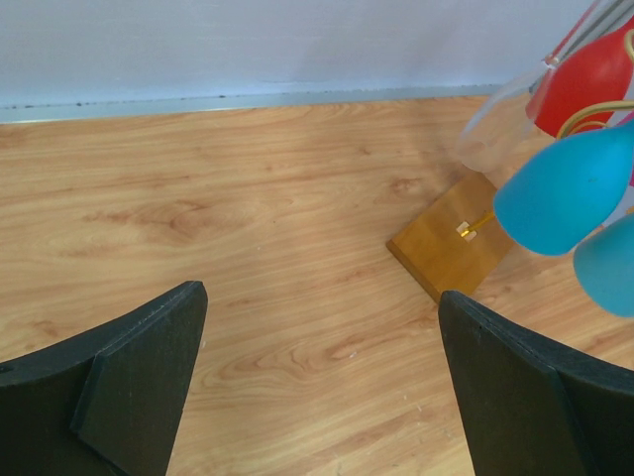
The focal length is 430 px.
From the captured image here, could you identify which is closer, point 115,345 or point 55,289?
point 115,345

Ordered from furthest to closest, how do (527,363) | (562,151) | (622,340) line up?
(622,340)
(562,151)
(527,363)

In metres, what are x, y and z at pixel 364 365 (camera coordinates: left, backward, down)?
(-0.053, -0.481, 0.144)

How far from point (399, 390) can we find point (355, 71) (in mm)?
454

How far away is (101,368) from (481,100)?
79.5cm

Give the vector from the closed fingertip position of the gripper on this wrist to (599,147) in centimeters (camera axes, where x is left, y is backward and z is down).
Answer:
(-20.7, -16.1, -8.7)

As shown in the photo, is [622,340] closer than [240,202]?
No

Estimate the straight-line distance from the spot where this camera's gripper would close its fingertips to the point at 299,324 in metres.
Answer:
0.34

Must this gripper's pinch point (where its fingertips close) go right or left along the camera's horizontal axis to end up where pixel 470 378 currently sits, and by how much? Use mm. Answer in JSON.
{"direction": "right", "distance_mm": 41}

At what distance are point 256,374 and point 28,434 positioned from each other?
1.299 feet

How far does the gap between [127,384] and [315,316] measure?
401 millimetres

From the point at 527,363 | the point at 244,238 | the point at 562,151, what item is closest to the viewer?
the point at 527,363

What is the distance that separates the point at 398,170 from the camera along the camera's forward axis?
620 mm

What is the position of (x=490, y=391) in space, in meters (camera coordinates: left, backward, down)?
(-0.042, -0.103, 0.037)

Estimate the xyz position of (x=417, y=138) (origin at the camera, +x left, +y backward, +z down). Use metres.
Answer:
(-0.155, -0.659, -0.154)

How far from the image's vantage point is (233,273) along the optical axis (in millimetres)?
480

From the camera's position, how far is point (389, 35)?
59.7 cm

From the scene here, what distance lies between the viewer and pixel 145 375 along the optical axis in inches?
4.00

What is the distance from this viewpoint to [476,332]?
0.367 feet

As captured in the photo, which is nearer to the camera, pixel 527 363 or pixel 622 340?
pixel 527 363

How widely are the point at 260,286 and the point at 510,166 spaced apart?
1.552 ft

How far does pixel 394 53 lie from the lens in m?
0.63

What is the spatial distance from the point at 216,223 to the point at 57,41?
0.25 meters

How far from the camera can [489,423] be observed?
103 mm

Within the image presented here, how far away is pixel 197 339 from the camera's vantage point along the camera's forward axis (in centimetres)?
14.3

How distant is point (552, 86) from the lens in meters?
0.46

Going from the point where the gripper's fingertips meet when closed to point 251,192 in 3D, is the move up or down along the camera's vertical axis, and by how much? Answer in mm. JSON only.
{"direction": "up", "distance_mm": 75}
